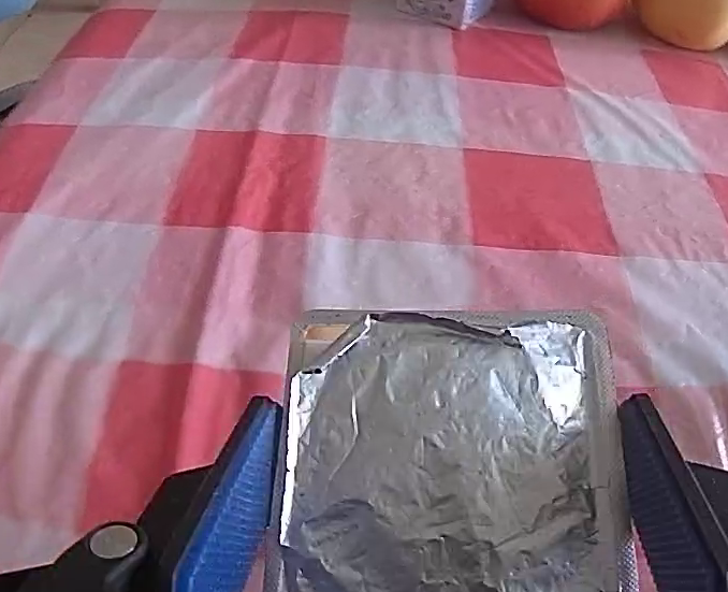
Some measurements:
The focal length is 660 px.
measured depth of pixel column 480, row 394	0.12 meters.
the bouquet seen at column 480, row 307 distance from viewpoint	Not in frame.
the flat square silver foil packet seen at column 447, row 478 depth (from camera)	0.11 meters.
